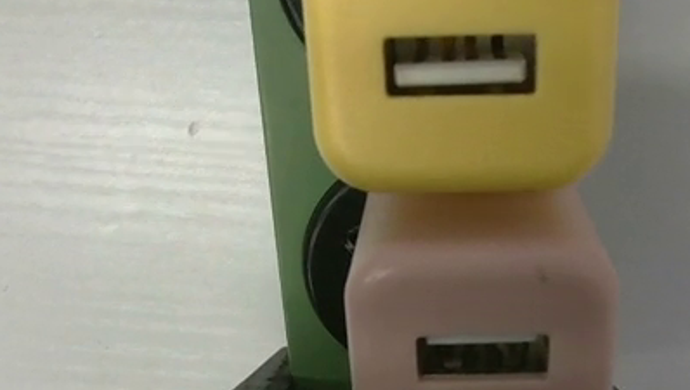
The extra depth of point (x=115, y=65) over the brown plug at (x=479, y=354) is 6.7 cm.
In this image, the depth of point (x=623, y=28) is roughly 13.1 cm.
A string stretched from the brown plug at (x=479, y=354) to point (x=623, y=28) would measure 7.8 cm.
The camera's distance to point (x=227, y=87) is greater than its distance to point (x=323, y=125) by 7.0 cm.
